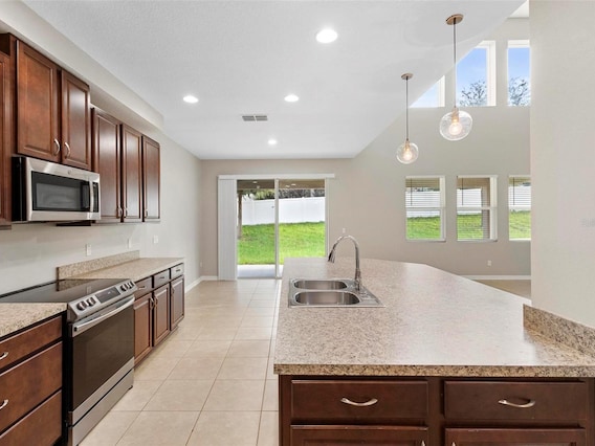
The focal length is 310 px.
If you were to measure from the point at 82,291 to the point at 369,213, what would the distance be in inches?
222

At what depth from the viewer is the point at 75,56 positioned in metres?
2.22

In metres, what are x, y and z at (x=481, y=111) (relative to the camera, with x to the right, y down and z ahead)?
(3.87, -2.36, 6.75)

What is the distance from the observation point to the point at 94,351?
77.4 inches

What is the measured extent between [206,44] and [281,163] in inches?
178

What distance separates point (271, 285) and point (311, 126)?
3.28 metres

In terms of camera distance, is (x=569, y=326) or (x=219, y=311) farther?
(x=219, y=311)

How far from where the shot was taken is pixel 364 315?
1.52 metres

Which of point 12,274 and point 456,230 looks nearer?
point 12,274

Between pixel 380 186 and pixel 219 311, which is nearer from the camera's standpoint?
pixel 219 311

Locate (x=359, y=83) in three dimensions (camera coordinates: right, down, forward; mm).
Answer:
(588, -1333, 2987)

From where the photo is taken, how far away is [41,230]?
227 cm

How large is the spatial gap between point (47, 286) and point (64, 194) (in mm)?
747

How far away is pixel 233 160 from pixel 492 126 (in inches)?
219

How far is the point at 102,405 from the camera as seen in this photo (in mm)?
2064

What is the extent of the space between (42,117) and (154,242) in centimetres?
269

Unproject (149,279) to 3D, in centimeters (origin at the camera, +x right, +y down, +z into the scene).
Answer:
(-141, 53, 289)

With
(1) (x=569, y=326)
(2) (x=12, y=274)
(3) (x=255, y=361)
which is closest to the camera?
(1) (x=569, y=326)

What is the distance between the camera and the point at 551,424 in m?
1.04

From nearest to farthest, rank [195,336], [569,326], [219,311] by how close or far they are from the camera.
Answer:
1. [569,326]
2. [195,336]
3. [219,311]

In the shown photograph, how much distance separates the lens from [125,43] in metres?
2.22

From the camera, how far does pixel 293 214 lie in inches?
273

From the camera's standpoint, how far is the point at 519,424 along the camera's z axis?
3.42 feet
